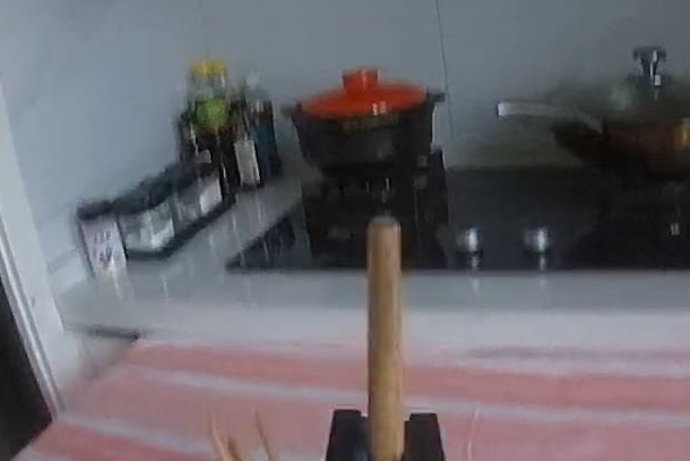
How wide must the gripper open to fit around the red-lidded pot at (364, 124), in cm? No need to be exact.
21 cm
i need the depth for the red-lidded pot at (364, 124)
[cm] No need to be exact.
96 cm
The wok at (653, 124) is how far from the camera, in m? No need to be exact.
0.79 m
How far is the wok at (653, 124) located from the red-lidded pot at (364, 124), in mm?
393 mm
